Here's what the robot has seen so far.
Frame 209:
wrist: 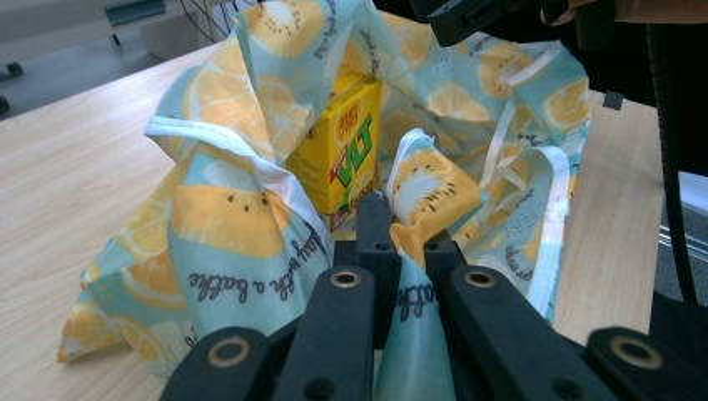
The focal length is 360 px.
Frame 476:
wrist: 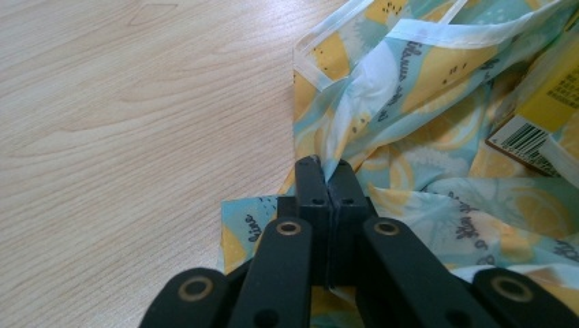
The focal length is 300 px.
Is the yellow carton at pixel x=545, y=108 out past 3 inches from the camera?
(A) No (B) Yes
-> B
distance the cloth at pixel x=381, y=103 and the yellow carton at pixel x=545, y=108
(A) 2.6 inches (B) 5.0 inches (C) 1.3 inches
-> A
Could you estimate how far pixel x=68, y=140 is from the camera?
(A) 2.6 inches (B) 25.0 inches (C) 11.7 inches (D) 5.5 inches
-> D
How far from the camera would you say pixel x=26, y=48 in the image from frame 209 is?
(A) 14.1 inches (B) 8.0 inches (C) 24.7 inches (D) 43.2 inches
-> D
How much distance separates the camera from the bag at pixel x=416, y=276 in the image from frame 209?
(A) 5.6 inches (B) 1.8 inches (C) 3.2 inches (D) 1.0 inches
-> C
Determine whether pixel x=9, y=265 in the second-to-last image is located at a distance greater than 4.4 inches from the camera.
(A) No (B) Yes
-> B
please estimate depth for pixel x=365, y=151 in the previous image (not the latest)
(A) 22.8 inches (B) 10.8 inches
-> B
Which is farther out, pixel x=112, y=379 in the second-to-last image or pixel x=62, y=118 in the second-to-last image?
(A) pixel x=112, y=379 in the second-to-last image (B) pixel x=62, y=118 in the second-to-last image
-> B
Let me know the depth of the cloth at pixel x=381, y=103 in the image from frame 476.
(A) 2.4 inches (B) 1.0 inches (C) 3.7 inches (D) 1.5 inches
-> C
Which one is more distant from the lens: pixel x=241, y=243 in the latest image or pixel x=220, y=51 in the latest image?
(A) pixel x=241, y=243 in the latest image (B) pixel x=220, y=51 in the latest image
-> B
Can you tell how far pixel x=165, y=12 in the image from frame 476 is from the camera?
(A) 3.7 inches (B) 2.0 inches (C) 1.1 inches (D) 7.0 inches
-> D
